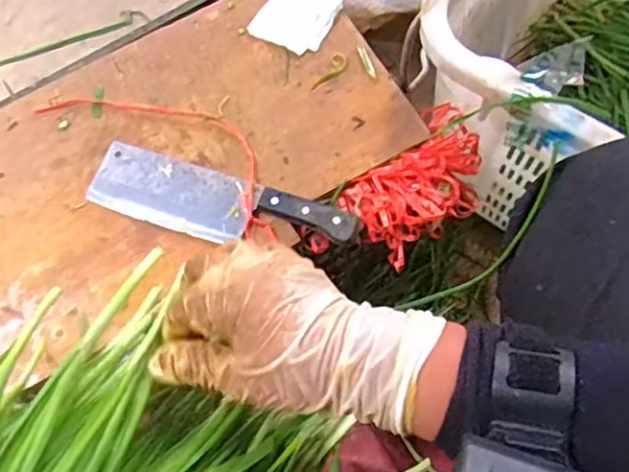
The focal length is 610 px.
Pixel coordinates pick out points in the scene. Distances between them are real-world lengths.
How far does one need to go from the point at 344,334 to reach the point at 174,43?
0.483 m

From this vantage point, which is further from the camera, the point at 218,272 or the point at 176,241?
the point at 176,241

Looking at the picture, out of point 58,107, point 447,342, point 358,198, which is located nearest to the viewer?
point 447,342

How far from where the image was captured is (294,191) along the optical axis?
2.004 ft

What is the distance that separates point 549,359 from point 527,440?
1.53 inches

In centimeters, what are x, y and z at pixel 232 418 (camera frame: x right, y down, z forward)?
(-4.8, 10.6, 35.3)

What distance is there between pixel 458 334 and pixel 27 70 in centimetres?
95.3

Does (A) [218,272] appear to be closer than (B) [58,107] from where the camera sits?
Yes

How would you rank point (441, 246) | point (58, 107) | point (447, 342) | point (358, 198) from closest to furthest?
1. point (447, 342)
2. point (358, 198)
3. point (58, 107)
4. point (441, 246)

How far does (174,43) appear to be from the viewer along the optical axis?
0.677 metres

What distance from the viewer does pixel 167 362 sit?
33.3cm

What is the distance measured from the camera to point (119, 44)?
706mm

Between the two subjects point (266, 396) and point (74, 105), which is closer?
point (266, 396)

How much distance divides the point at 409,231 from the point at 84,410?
359mm

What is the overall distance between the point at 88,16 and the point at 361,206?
698 mm

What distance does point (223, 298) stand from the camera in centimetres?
31.3

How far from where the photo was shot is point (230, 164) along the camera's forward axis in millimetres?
621

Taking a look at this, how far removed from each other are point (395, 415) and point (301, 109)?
406 mm

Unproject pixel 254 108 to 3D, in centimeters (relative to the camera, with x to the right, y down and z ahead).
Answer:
(-6.3, -13.4, 64.2)

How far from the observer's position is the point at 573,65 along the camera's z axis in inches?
21.78

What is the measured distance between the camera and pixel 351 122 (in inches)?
24.74

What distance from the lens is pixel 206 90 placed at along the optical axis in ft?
2.142

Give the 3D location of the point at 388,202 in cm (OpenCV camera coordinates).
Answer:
(7.1, -3.2, 58.0)
